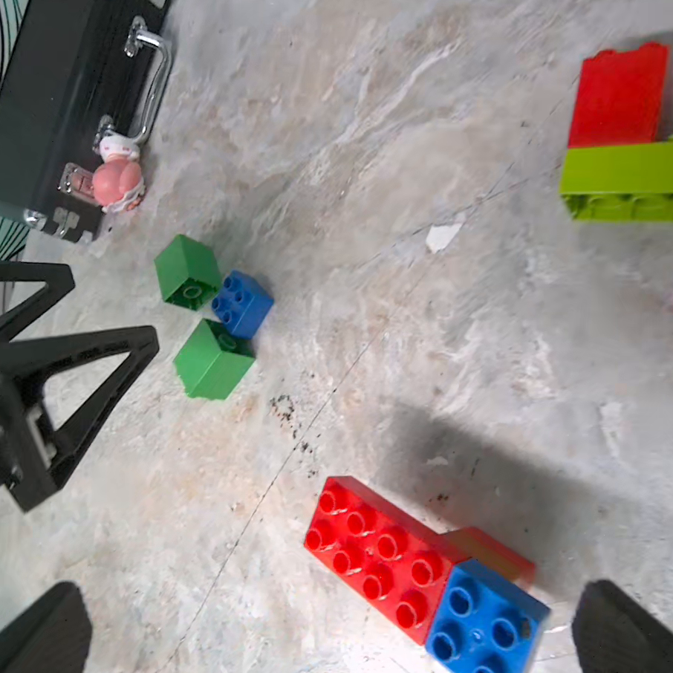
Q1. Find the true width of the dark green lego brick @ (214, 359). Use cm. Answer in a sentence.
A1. The physical width of the dark green lego brick @ (214, 359) comes out to 4.3 cm.

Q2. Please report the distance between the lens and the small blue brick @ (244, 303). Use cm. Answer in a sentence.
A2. From the lens, the small blue brick @ (244, 303) is about 33.5 cm away.

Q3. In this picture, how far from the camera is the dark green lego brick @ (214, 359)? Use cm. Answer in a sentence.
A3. The dark green lego brick @ (214, 359) appears at a camera distance of 32.3 cm.

